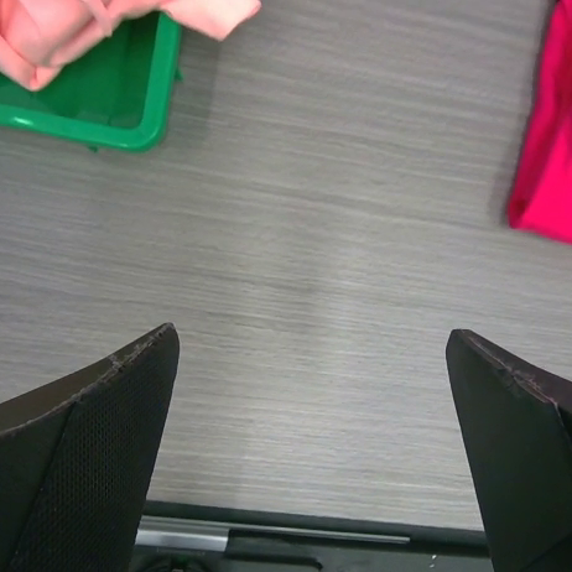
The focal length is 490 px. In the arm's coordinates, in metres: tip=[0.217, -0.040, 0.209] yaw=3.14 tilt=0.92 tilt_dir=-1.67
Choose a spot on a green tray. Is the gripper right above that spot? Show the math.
Green tray: pixel (108, 100)
Where the gripper would land: (282, 312)
Error right in the image ~ -0.119 m
Error up in the image ~ 0.145 m
Image right, in the arm's axes = (cos(yaw), sin(yaw)) = (cos(3.14), sin(3.14)) = (-1.000, 0.002)
Image up, in the arm's axes = (-sin(yaw), cos(yaw)) = (-0.002, -1.000)
Move = error right * image right + error up * image up = -0.119 * (-1.000, 0.002) + 0.145 * (-0.002, -1.000) = (0.119, -0.145) m
Target = tip + move = (0.217, -0.040) + (0.119, -0.145) = (0.336, -0.185) m
Distance to move = sqrt(0.119**2 + (-0.145)**2) = 0.188 m
Lined up (within 0.02 m)? 0.188 >= 0.02, so no
